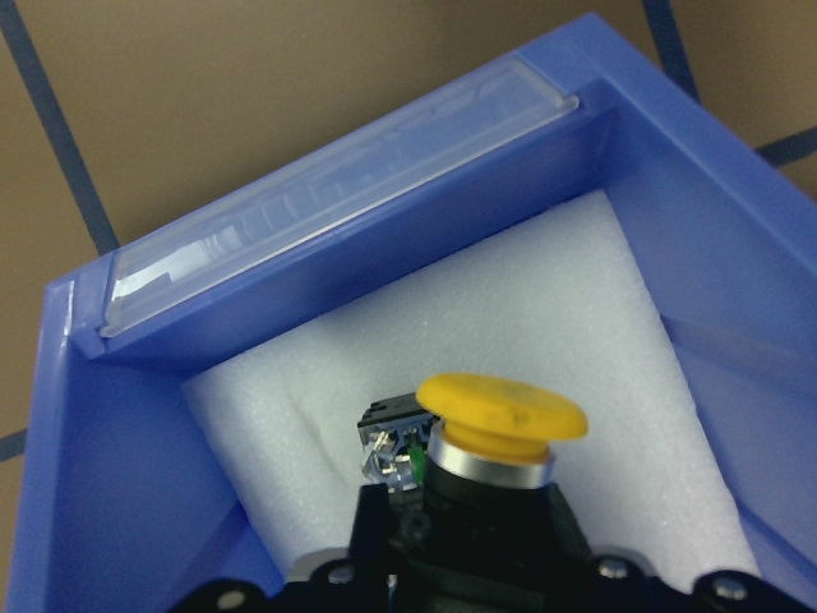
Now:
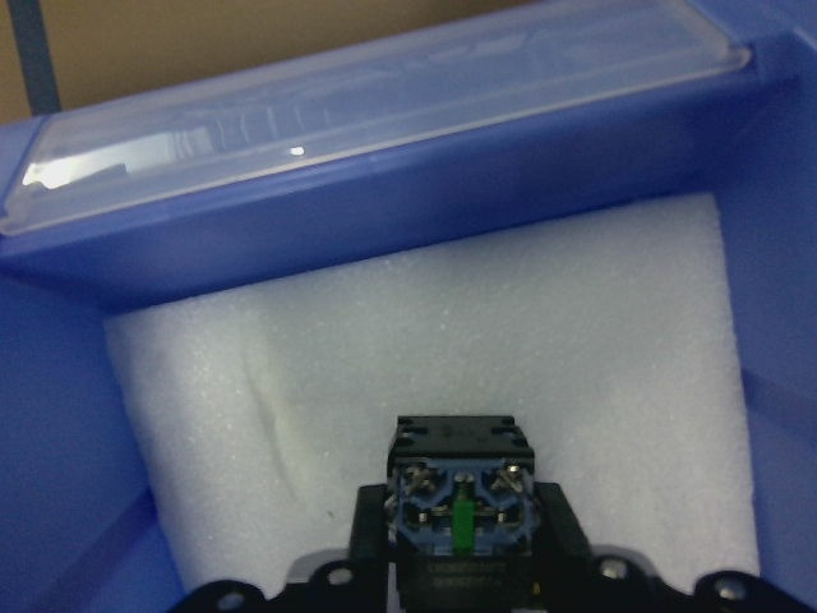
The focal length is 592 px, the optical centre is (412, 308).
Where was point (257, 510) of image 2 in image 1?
[320, 500]
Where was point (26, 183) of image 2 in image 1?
[114, 297]
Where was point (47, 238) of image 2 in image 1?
[136, 333]
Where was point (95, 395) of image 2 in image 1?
[186, 438]
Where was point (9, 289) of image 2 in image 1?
[116, 374]
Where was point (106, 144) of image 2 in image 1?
[160, 261]
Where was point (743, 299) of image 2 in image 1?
[643, 263]
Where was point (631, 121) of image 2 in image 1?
[510, 163]
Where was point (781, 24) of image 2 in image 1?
[595, 74]
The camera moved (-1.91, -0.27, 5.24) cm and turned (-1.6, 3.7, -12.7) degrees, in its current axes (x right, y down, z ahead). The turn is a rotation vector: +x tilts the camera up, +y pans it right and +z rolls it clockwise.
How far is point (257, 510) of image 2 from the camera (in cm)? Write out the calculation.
In image 1: (320, 500)
Lens distortion: small
Corrected for the turn = (320, 500) rotated by (1.6, -3.7, 12.7) degrees = (243, 455)
Disparity in y = 455 - 510 = -55 px
Pixels from centre = 455 - 308 = 147 px
Depth = (focal length · move down - pixels from centre · move ahead) / disparity = (592 · (-0.27) - 147 · 5.24) / (-55) = (-159.84 - 770.28) / (-55) = -930.12 / (-55) = 16.9 cm
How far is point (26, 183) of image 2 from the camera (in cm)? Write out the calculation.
In image 1: (114, 297)
Lens distortion: small
Corrected for the turn = (114, 297) rotated by (1.6, -3.7, 12.7) degrees = (76, 208)
Disparity in x = 76 - 26 = 50 px
Pixels from centre = 76 - 412 = -336 px
Depth = (focal length · move right - pixels from centre · move ahead) / disparity = (592 · (-1.91) - (-336) · 5.24) / 50 = (-1130.72 - (-1760.64)) / 50 = 629.92 / 50 = 12.6 cm
